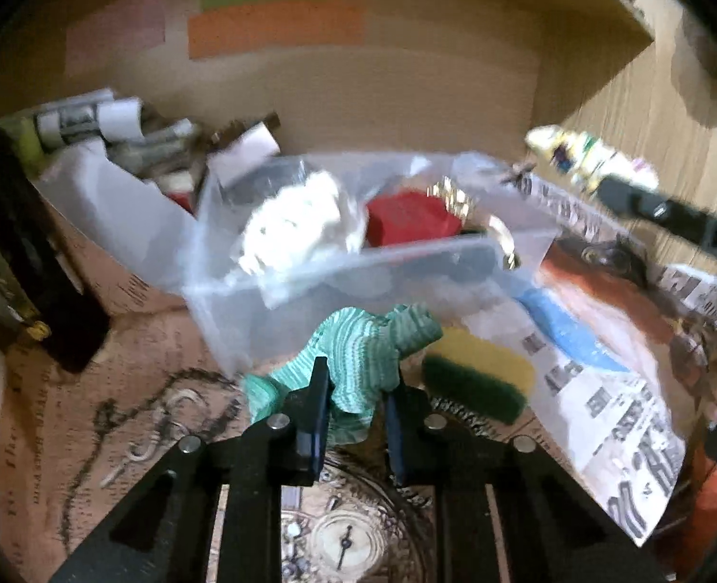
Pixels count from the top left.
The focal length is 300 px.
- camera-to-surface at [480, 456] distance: 6.7 cm
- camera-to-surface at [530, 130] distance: 40.4 cm
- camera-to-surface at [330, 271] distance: 13.7 cm
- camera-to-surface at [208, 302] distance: 12.0 cm
